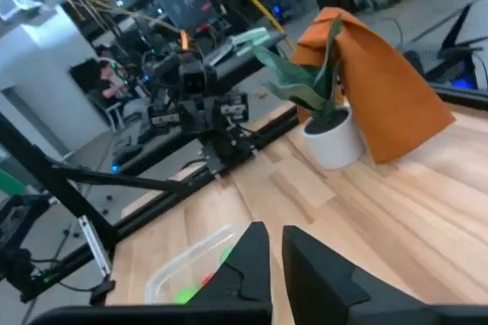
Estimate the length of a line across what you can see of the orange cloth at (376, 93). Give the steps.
Physical size ≈ 25.2 cm
Endpoints: (315, 18), (419, 144)
Apparent size = √((419 − 315)² + (144 − 18)²) = 163 px
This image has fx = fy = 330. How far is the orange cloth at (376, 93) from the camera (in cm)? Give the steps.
Distance from the camera = focal length × physical size / apparent size = 330 × 25.2 / 163 = 51.0 cm
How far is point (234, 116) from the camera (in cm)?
63.1
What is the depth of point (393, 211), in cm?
44.0
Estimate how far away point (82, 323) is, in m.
0.04
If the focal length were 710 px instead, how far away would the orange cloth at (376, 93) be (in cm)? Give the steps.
Distance from the camera = focal length × physical size / apparent size = 710 × 25.2 / 163 = 109.8 cm
